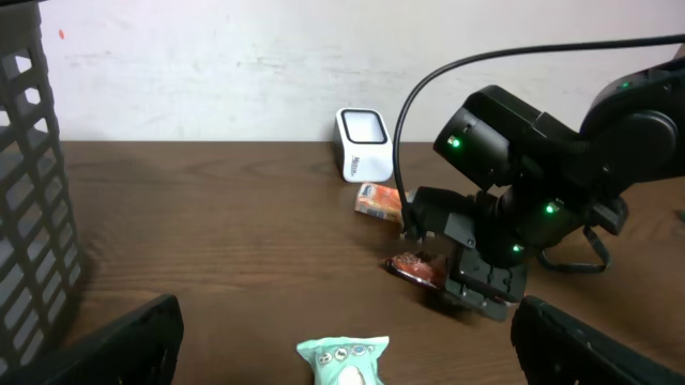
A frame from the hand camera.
What's the forward offset of the teal packet @ (340,357) from the fingertips along the tool axis? [cm] Use a full sentence.
The approach depth from the fingertips to the teal packet @ (340,357) is about 14.0 cm.
Sideways and up-down adjustment to point the claw at the teal packet @ (340,357)? [cm] Use a full sentence.
The planar move that aligns the end effector with the teal packet @ (340,357) is 0.3 cm to the left and 19.2 cm down.
